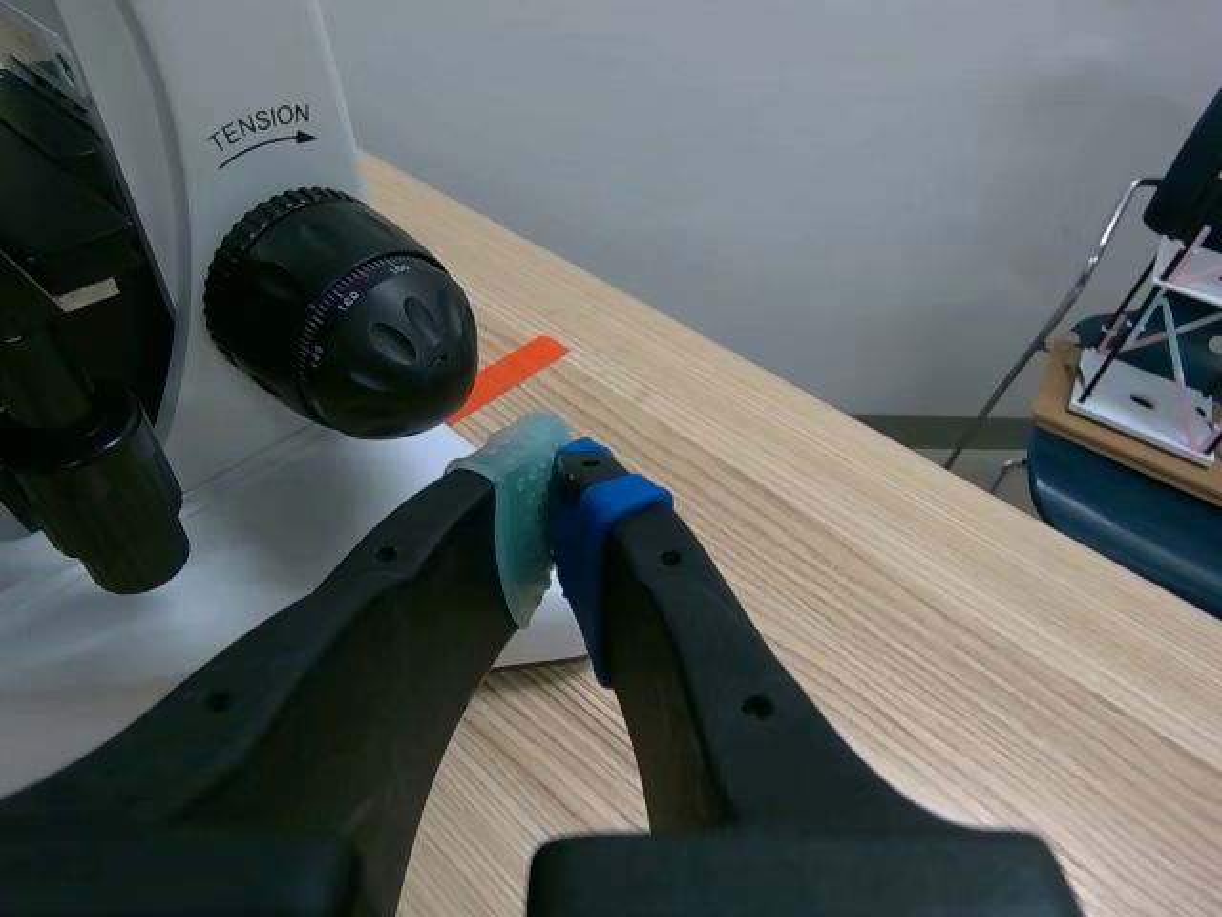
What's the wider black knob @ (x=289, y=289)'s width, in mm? Best guess: 70 millimetres.
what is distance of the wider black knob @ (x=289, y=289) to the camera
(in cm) That's 17.7 centimetres.
